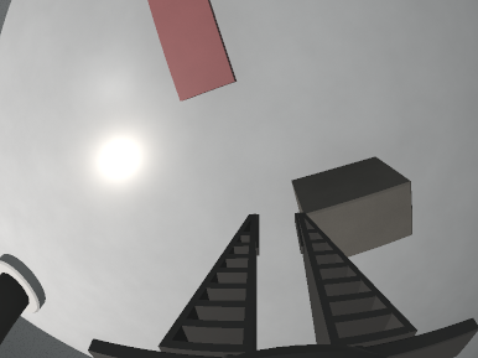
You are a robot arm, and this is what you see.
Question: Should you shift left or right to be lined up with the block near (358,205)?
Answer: right

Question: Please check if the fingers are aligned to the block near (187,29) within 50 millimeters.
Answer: no

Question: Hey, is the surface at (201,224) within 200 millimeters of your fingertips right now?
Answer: yes

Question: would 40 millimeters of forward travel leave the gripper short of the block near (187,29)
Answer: yes

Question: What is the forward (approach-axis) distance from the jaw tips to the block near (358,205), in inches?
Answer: 0.3

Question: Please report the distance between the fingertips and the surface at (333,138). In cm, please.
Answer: 9.0

